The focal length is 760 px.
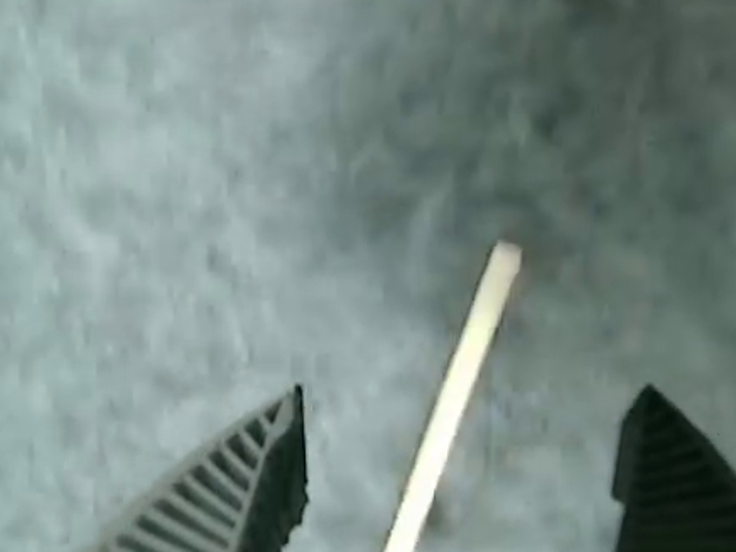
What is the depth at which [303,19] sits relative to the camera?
152 mm

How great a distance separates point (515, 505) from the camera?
16.0cm

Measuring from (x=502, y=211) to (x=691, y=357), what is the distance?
4.6 cm

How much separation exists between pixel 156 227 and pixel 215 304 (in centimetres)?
2.1

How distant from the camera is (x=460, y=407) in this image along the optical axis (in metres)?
0.158

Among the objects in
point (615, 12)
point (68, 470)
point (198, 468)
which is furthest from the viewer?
point (68, 470)

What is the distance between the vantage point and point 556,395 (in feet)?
0.505

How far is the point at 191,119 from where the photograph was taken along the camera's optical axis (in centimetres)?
15.9

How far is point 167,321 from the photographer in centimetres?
16.7

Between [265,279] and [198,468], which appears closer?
[198,468]

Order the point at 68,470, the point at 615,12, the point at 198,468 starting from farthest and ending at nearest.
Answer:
the point at 68,470, the point at 615,12, the point at 198,468

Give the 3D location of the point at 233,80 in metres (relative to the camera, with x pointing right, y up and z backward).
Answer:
(-0.027, 0.039, -0.156)

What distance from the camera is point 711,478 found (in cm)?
10.0

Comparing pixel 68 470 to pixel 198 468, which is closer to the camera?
pixel 198 468

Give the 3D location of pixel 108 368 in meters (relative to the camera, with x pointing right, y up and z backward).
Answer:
(-0.059, -0.021, -0.172)

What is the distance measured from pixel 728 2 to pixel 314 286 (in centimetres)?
9.2

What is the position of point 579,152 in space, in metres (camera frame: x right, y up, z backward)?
(0.040, 0.023, -0.146)

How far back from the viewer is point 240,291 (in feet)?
0.534

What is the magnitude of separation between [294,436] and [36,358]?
8.4 centimetres

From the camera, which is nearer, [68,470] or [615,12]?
[615,12]

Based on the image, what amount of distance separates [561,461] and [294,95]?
9.2 cm

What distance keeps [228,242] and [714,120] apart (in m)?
0.097

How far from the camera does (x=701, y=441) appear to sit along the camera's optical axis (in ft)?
0.352
